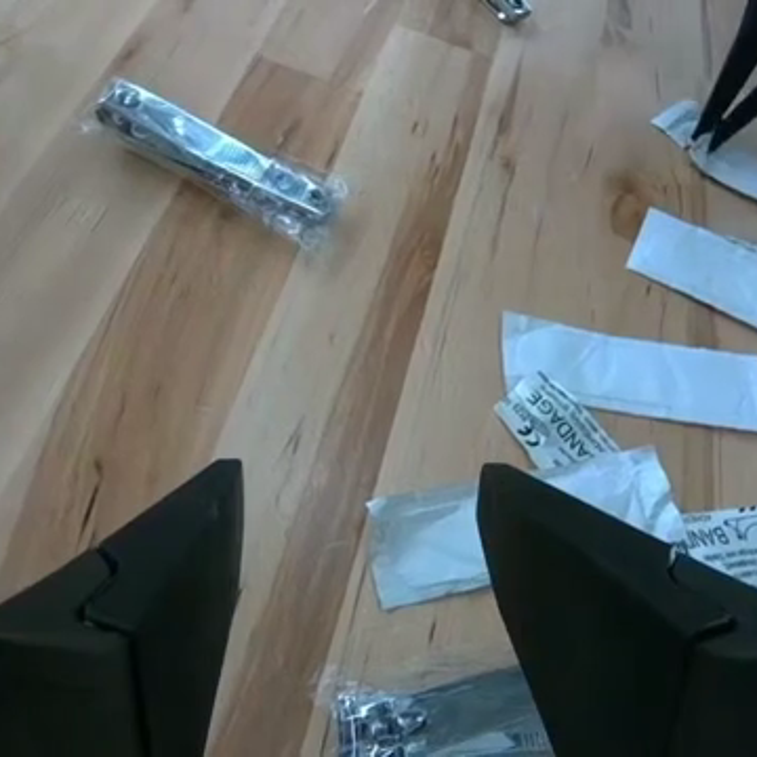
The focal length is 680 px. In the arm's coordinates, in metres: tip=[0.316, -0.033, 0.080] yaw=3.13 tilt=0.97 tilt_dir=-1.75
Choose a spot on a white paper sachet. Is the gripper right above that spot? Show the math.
White paper sachet: pixel (686, 259)
Where the gripper would land: (280, 618)
Error right in the image ≈ 0.140 m
Error up in the image ≈ 0.126 m
Image right, in the arm's axes = (cos(yaw), sin(yaw)) = (cos(3.13), sin(3.13)) = (-1.000, 0.012)
Image up, in the arm's axes = (-sin(yaw), cos(yaw)) = (-0.012, -1.000)
Move = error right * image right + error up * image up = 0.140 * (-1.000, 0.012) + 0.126 * (-0.012, -1.000) = (-0.142, -0.124) m
Goal = tip + move = (0.316, -0.033) + (-0.142, -0.124) = (0.174, -0.157) m
Length of the move = sqrt((-0.142)^2 + (-0.124)^2) = 0.189 m
Lined up (within 0.02 m)? 0.189 >= 0.02, so no
